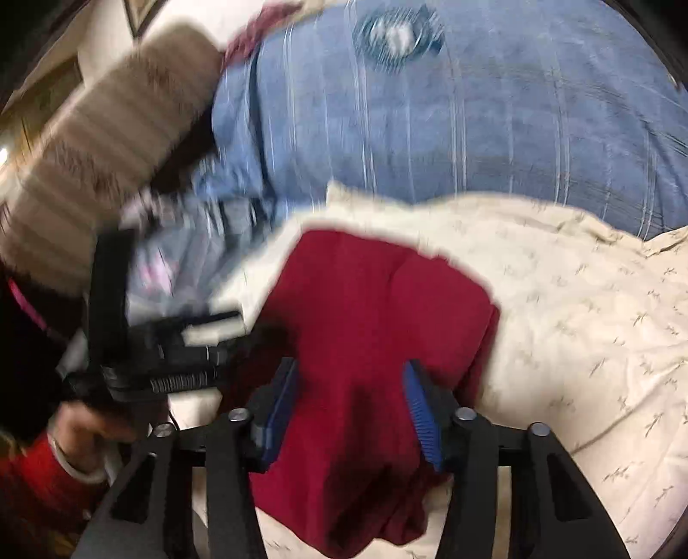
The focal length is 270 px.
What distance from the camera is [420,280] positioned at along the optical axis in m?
0.191

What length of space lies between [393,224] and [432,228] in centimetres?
6.2

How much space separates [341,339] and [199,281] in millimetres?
380

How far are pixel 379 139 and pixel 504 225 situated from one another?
23.1 cm

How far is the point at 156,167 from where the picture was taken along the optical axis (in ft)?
1.443

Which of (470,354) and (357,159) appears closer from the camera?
(470,354)

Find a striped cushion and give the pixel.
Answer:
(102, 141)

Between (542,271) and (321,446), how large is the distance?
28.0 cm

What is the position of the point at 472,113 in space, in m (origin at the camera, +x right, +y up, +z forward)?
(0.173, 0.254, 0.278)

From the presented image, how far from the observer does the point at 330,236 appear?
24.0 cm

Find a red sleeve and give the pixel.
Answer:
(29, 477)

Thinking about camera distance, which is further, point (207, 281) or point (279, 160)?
point (279, 160)

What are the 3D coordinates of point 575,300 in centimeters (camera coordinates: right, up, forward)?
(22.8, -0.6, 19.5)

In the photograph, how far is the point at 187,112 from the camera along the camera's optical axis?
1.468 feet

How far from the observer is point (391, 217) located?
0.389 metres

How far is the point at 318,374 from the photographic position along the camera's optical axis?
0.176 metres

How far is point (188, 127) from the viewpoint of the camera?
1.544 ft

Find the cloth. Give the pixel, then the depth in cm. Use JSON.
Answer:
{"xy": [379, 327], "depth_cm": 18.3}

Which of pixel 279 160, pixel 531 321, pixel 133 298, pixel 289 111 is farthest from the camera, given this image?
pixel 279 160

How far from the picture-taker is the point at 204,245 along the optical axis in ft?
1.554
